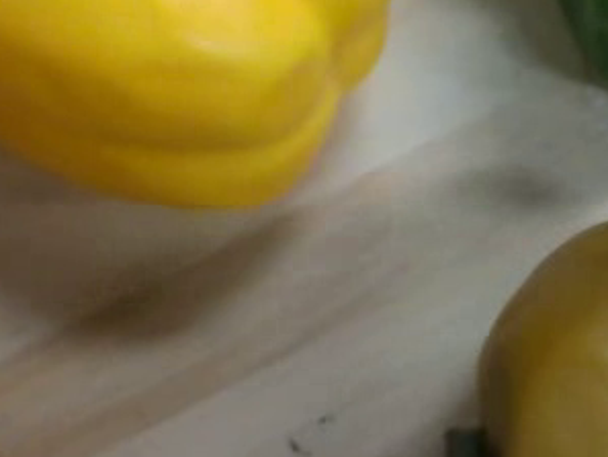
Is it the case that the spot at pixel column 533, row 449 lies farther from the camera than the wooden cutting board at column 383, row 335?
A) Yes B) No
B) No
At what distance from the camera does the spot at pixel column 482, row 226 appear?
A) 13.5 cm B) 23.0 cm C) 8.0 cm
B) 23.0 cm
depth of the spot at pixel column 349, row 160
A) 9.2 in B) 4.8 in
A) 9.2 in
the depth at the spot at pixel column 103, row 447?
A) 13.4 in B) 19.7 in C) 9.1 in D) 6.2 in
C) 9.1 in
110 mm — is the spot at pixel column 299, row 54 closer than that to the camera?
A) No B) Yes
A) No
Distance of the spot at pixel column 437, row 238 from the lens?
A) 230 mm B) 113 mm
A) 230 mm
